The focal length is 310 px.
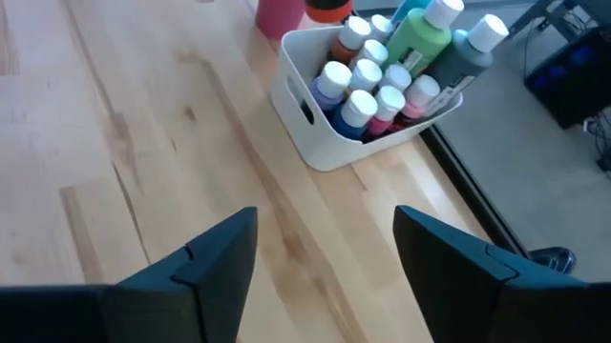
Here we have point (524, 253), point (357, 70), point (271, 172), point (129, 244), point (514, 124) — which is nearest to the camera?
point (129, 244)

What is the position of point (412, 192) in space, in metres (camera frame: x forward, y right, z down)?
(0.381, 0.134, 0.029)

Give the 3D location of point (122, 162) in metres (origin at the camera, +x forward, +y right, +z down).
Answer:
(0.285, -0.167, -0.006)

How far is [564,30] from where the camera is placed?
2293 mm

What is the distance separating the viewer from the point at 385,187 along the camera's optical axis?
37.1cm

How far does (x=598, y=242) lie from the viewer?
173.5 centimetres

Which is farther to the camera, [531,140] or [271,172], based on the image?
[531,140]

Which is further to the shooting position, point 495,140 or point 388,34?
point 495,140

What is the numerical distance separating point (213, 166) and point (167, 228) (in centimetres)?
7.4

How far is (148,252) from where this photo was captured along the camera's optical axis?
25.9 cm

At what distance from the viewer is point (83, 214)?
0.256 m

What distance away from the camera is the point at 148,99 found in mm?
322

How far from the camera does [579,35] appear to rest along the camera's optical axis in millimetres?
1978

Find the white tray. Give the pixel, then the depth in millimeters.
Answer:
(315, 124), 298 millimeters

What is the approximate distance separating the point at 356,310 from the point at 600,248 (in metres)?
2.176

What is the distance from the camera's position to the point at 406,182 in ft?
1.262

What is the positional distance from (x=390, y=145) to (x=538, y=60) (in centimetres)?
288.7

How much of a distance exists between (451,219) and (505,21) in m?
2.984
